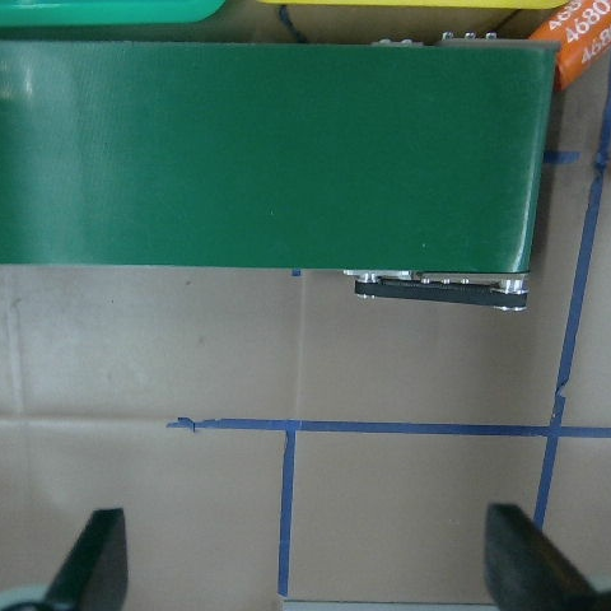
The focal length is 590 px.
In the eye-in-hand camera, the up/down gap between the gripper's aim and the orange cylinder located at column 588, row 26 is 227 mm up.
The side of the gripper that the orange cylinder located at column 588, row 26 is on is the right.
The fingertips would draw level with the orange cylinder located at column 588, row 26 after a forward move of 263 mm.
